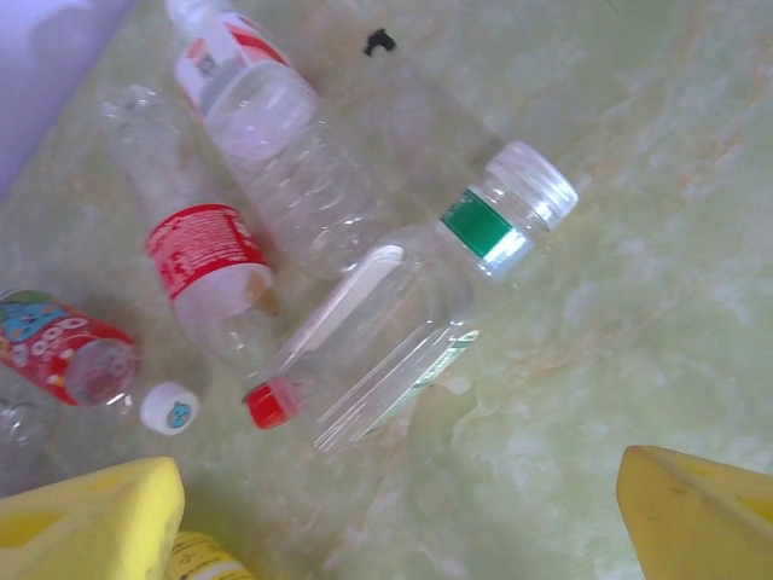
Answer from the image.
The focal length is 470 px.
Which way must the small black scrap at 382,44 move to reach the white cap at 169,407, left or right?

Left.

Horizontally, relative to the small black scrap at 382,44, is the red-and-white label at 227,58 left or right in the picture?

Left.

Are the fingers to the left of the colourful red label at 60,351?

Nope.

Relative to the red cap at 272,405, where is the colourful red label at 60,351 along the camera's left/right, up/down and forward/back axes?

6.3 inches to the left, 0.8 inches up, 2.5 inches forward.

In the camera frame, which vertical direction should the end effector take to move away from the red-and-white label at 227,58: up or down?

Down.

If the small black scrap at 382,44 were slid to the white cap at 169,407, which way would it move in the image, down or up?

Down.

